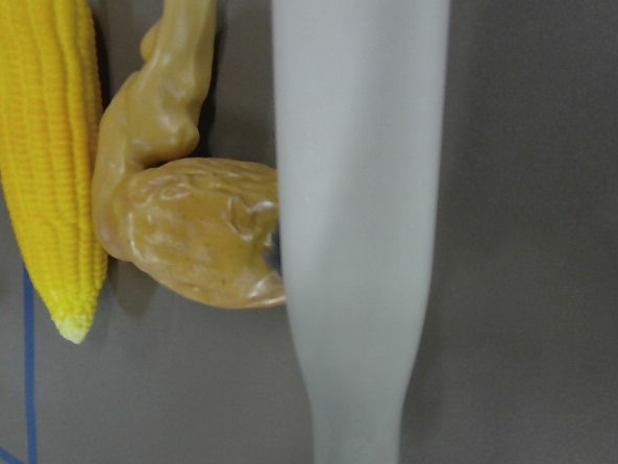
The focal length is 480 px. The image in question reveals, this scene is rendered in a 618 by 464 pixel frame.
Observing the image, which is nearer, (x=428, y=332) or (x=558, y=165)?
(x=558, y=165)

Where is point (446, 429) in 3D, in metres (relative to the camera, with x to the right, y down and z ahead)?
(0.055, 0.079, 0.193)

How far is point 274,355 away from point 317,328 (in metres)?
0.111

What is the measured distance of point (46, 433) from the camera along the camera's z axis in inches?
12.96

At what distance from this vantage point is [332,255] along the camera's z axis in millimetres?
115

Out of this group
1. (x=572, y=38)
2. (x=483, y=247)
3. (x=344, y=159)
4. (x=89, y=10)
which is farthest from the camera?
(x=89, y=10)

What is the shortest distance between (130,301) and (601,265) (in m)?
0.222

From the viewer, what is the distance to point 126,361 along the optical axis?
0.275m

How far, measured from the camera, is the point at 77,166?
0.218 meters

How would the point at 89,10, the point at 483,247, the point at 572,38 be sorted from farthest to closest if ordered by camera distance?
1. the point at 89,10
2. the point at 483,247
3. the point at 572,38

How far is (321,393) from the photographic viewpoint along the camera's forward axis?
0.125m

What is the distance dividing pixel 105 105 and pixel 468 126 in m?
0.174

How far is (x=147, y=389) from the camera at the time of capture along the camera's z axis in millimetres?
271

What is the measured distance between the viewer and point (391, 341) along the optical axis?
11.9 cm

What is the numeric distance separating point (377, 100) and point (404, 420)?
0.479 feet

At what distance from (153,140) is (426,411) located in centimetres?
15.8

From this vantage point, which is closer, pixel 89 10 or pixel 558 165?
pixel 558 165

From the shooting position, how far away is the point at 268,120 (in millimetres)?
202

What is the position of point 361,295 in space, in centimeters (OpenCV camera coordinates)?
(1.3, 1.5, 11.6)

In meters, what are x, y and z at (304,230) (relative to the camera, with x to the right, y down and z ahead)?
(-0.001, 0.000, 0.117)

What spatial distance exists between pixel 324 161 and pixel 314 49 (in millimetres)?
24

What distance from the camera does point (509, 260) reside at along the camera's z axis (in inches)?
6.70
